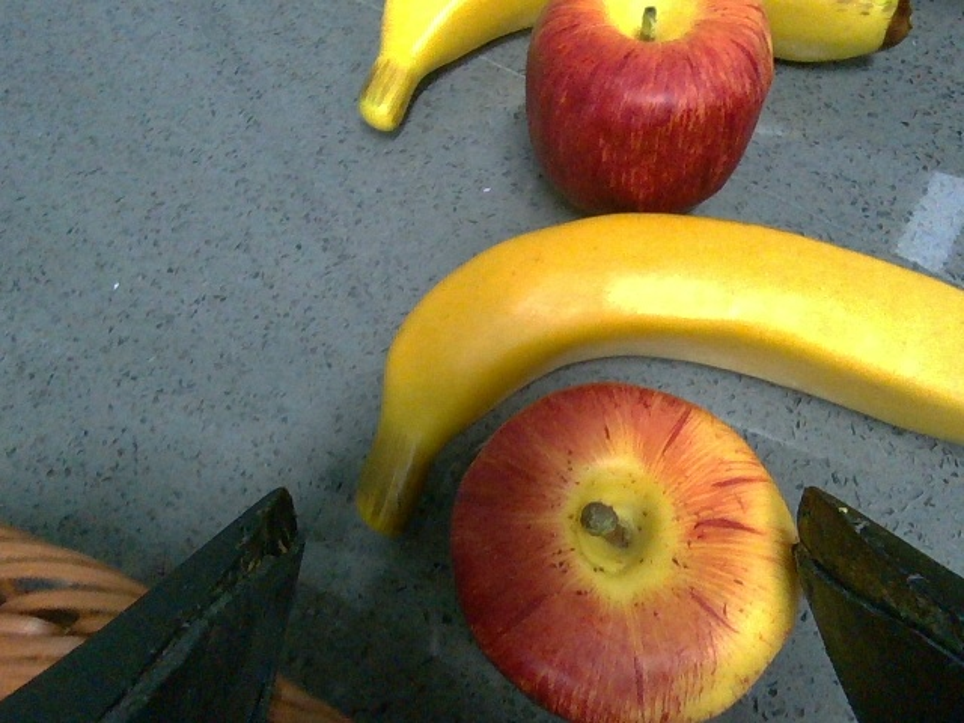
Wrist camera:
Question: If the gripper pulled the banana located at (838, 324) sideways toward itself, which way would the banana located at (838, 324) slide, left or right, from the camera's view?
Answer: Left

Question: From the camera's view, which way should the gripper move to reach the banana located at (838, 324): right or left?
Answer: Right

